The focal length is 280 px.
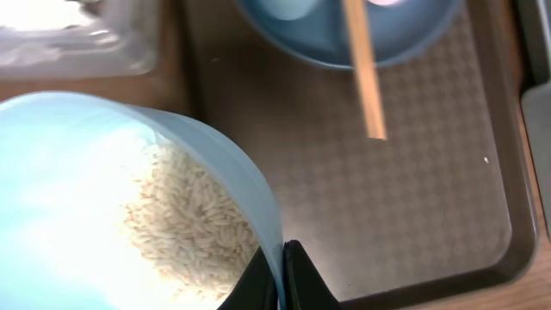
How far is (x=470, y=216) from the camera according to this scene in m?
0.271

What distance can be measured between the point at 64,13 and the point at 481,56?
1.242 feet

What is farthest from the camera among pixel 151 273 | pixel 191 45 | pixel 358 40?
pixel 191 45

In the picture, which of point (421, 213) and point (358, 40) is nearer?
point (358, 40)

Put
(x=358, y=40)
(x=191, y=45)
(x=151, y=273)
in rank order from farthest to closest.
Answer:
(x=191, y=45), (x=358, y=40), (x=151, y=273)

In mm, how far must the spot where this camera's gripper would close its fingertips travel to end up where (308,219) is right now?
170

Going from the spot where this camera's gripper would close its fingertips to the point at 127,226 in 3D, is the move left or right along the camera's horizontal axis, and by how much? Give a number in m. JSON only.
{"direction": "left", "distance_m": 0.067}

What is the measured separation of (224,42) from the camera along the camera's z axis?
0.260 metres

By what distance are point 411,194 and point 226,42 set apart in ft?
0.743

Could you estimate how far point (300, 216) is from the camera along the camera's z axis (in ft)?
0.853

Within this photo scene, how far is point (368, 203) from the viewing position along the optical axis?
265 millimetres

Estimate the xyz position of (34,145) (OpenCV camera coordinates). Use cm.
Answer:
(-9.4, -0.4, 10.7)

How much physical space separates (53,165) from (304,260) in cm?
11.0

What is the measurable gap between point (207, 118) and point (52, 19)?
0.471 feet

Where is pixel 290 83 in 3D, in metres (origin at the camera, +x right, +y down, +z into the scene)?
(0.012, -0.067, 0.263)

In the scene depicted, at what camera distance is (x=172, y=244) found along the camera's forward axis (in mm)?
124

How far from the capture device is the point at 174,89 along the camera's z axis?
10.10 inches

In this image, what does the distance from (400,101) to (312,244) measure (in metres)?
0.162

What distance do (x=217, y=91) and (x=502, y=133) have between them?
0.914ft

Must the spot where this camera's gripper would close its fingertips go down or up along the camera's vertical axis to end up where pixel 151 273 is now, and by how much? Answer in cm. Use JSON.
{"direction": "down", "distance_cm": 1.9}

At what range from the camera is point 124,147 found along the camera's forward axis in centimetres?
12.1

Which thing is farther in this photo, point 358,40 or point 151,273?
point 358,40

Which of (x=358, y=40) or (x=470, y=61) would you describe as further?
(x=470, y=61)

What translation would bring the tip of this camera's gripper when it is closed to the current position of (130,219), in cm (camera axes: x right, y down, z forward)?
(-6.5, -0.5, 3.0)

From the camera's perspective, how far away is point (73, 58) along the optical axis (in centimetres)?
24.9

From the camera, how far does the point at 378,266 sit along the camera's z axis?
0.866ft

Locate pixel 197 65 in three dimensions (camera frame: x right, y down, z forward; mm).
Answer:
(-74, -83, 258)
